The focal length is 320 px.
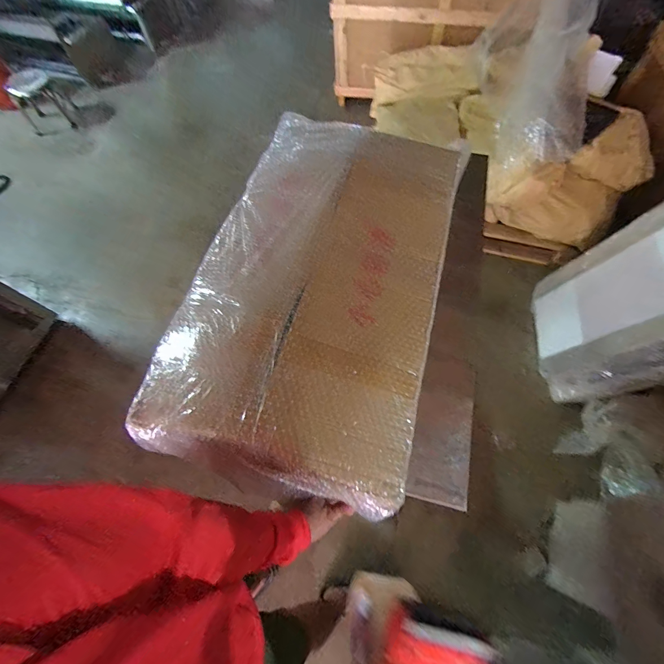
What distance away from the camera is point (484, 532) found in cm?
118.0

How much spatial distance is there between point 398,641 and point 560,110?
1.843 metres

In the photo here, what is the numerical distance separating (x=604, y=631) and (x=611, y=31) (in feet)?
9.043

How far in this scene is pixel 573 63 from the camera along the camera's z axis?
54.35 inches

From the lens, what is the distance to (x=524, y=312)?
1541mm

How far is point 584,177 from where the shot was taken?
1.374 metres

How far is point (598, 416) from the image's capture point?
1208 mm

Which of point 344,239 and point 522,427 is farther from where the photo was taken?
point 522,427

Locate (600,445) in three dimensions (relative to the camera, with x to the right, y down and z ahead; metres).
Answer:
(0.981, 0.416, 1.182)

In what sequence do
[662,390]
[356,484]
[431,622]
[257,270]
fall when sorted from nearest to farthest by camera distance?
[431,622] < [356,484] < [257,270] < [662,390]

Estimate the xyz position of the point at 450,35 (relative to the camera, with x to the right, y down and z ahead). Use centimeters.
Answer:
(71.6, -179.3, 195.9)

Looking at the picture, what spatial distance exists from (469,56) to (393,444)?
1.962m

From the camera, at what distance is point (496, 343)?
1.565m

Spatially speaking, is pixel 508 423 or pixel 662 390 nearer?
pixel 662 390

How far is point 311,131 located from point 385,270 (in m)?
0.416

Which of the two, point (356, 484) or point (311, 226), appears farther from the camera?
point (311, 226)

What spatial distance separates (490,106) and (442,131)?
0.765 feet

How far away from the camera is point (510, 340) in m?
1.542

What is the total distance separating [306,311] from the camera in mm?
512

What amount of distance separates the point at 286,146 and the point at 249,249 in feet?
1.000

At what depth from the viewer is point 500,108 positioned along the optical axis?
4.791 ft

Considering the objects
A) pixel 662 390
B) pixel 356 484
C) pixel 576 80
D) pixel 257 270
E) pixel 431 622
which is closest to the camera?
pixel 431 622

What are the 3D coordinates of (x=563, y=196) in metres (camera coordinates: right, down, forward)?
(1.031, -0.602, 1.440)
